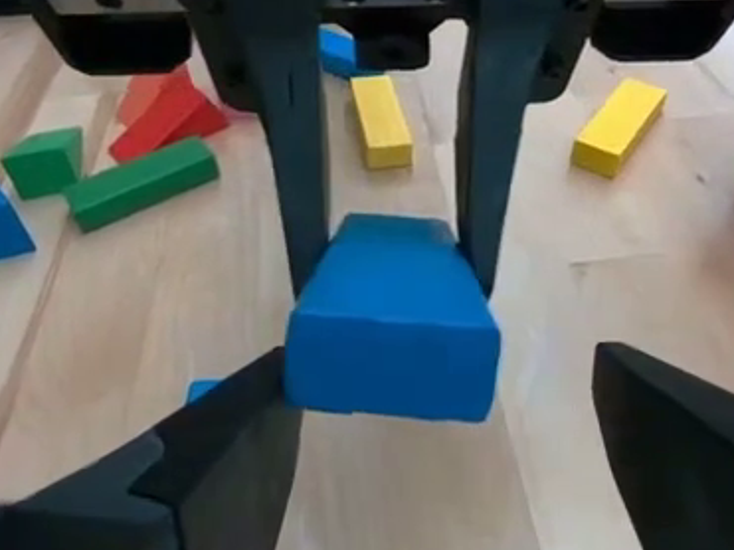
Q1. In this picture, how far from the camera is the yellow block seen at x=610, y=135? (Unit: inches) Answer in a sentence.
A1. In camera coordinates, the yellow block seen at x=610, y=135 has a depth of 13.2 inches.

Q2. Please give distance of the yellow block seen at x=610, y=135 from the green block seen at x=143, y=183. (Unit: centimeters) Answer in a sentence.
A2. The vector from the yellow block seen at x=610, y=135 to the green block seen at x=143, y=183 has a length of 24.0 centimeters.

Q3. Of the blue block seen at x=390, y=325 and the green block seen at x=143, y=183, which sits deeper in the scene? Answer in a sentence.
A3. When the blue block seen at x=390, y=325 and the green block seen at x=143, y=183 are compared by camera distance, the farther is the green block.

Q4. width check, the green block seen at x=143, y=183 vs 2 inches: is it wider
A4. no

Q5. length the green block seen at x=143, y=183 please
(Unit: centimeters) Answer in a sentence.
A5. The span of the green block seen at x=143, y=183 along its longest direction is 7.2 centimeters.

